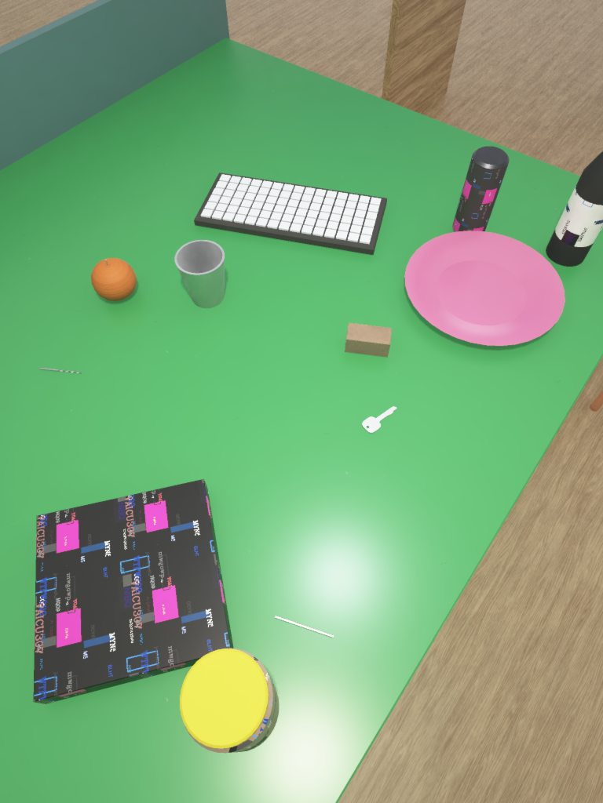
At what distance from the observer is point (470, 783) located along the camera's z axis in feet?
4.054

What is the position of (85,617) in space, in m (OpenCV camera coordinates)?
(-0.219, 0.219, 0.556)

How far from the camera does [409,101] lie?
2.469 m

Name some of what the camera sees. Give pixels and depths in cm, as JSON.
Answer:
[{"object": "cup", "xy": [202, 261], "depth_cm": 80.7}]

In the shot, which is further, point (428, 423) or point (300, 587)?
point (428, 423)

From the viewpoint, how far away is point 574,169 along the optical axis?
95.37 inches

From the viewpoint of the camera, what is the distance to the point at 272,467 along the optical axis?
2.222ft

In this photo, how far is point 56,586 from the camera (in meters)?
0.573

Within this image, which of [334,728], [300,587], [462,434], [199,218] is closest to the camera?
[334,728]

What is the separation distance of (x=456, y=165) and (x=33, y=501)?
2.901ft

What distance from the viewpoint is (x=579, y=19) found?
10.401 ft

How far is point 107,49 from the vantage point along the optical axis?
1045mm

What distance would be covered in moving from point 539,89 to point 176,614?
3153 mm

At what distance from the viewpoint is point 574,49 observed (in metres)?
2.988

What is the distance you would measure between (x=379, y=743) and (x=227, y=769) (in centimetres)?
92.6

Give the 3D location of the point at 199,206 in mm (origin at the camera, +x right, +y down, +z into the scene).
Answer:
(-175, -335, 942)

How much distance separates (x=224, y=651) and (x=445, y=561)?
287 mm
